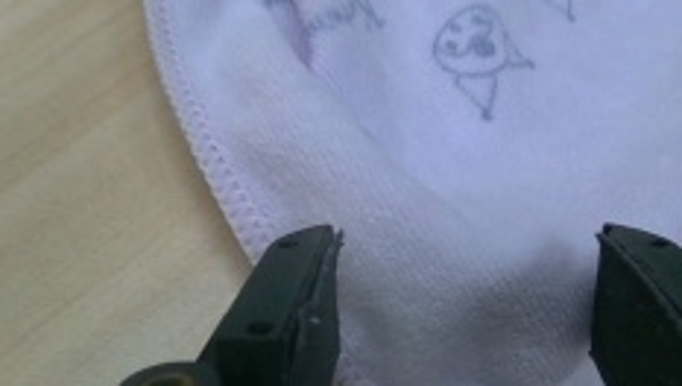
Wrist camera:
Prompt: Would you say the spot at pixel (282,121) lies more than 200 millimeters from where the camera is?
Options: Yes | No
Response: No

Prompt: How far back from the lens is the spot at pixel (276,21)?
Options: 78 millimeters | 245 millimeters | 138 millimeters
Response: 138 millimeters

Prompt: From where this photo was taken, how far away is the spot at pixel (630,276)?
Options: 120 millimeters | 82 millimeters
Response: 82 millimeters

Prompt: Which is the far one, the spot at pixel (106,135) or the spot at pixel (522,247)?
Options: the spot at pixel (522,247) | the spot at pixel (106,135)
Response: the spot at pixel (106,135)

Prompt: between the spot at pixel (458,57) and the spot at pixel (425,343) which is further from camera
Options: the spot at pixel (458,57) | the spot at pixel (425,343)
Response: the spot at pixel (458,57)

